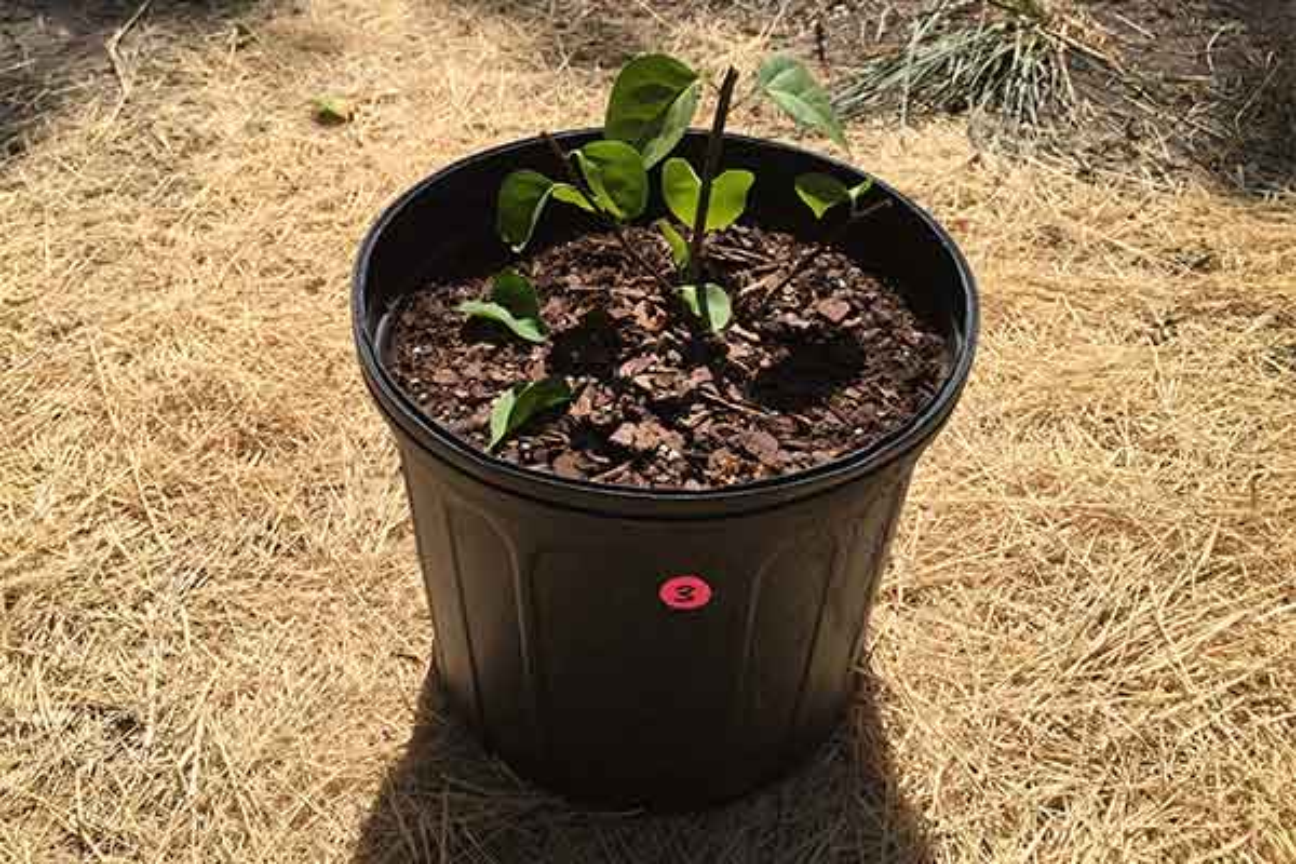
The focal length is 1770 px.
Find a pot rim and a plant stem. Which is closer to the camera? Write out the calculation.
Pot rim: at (655, 495), depth ≈ 65.1 cm
Plant stem: at (707, 180), depth ≈ 73.5 cm
Depths: 65.1 < 73.5
Answer: pot rim
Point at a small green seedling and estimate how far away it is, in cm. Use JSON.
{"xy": [625, 197], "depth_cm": 72.8}
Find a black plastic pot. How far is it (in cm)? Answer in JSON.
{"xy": [651, 573], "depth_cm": 69.6}
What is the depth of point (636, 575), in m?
0.70
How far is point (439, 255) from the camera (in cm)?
80.1
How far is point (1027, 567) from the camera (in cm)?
95.6
